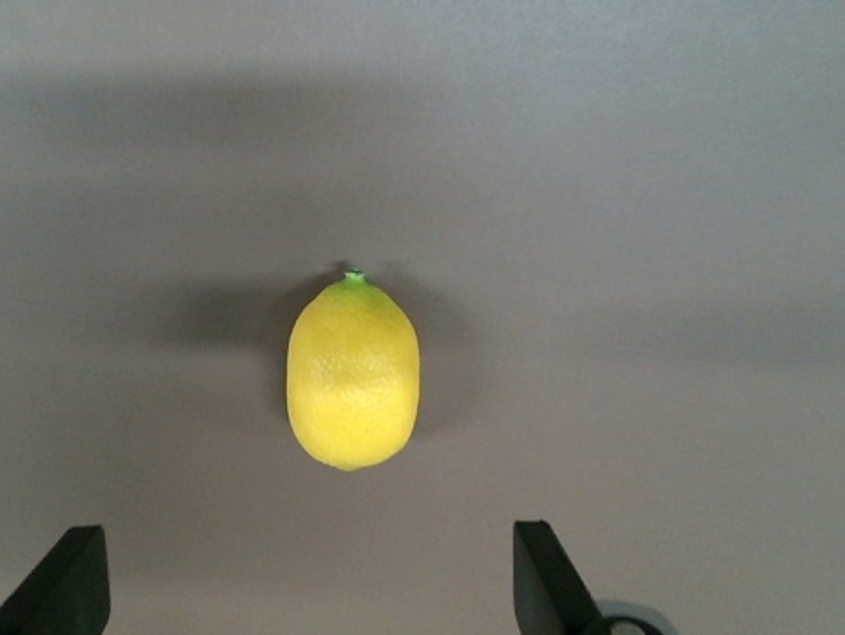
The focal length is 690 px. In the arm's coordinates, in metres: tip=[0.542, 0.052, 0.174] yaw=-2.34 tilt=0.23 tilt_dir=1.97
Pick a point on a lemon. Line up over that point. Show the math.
Lemon: pixel (353, 373)
Spot straight below the gripper: (358, 313)
Gap right in the picture ≈ -0.001 m
Gap up in the picture ≈ -0.020 m
Picture right, in the arm's axes = (cos(yaw), sin(yaw)) = (cos(-2.34), sin(-2.34)) = (-0.696, -0.718)
Picture up, in the arm's axes = (-sin(yaw), cos(yaw)) = (0.718, -0.696)
Move = gap right × picture right + gap up × picture up = -0.001 × (-0.696, -0.718) + (-0.020) × (0.718, -0.696) = (-0.014, 0.015) m
New position = tip + move = (0.542, 0.052) + (-0.014, 0.015) = (0.528, 0.067) m
Distance to move = √((-0.014)² + 0.015²) = 0.021 m
Already lined up (within 0.02 m)? 0.021 ≥ 0.02, so no
